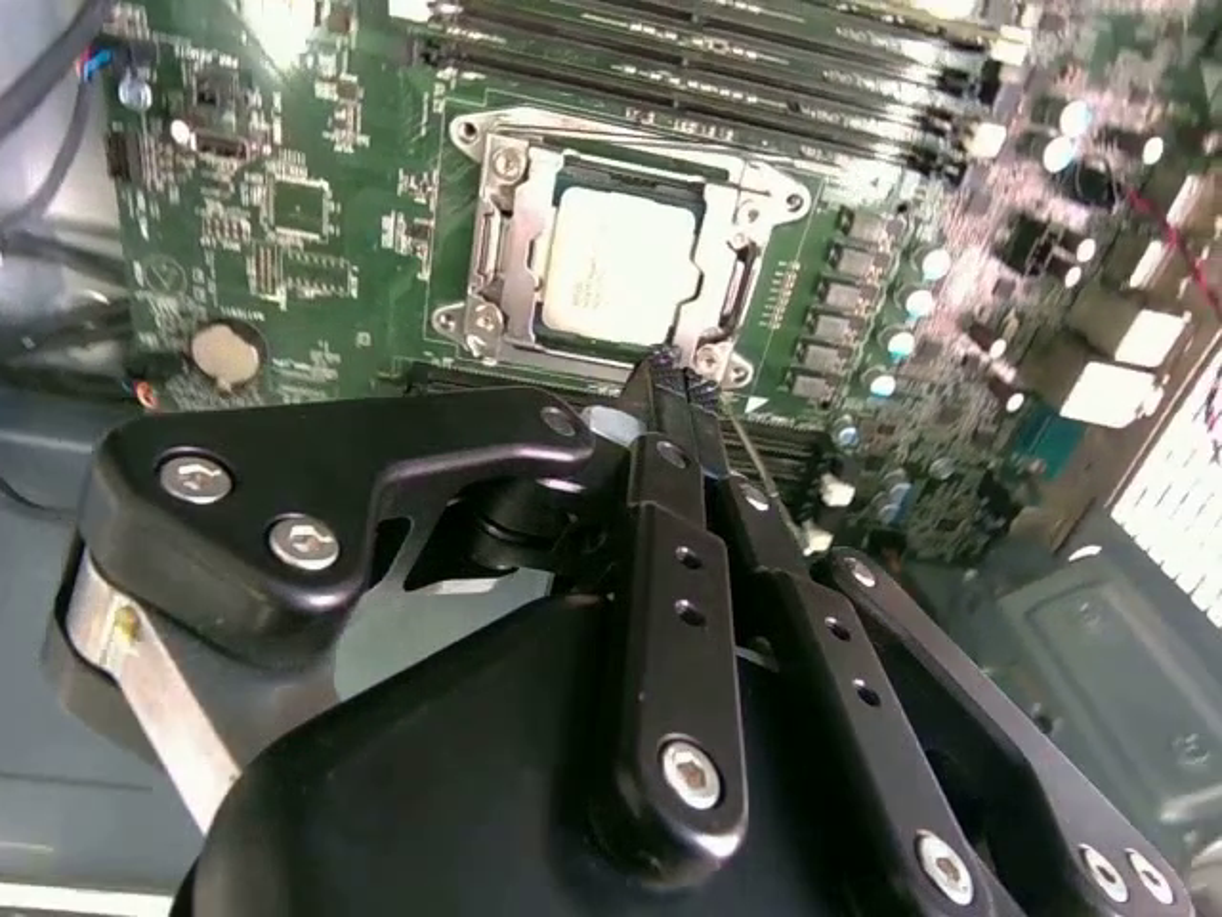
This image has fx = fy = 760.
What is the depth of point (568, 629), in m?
0.082
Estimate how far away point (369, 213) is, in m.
0.217
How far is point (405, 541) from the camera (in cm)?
9.5
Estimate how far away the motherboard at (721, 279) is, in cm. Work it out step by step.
Actual span ≈ 31.0 cm
Endpoints: (130, 279), (1184, 279)
Apparent span = 1184 - 130 = 1054 px
Depth = focal length * actual span / apparent span = 760 * 31.0 / 1054 = 22.4 cm
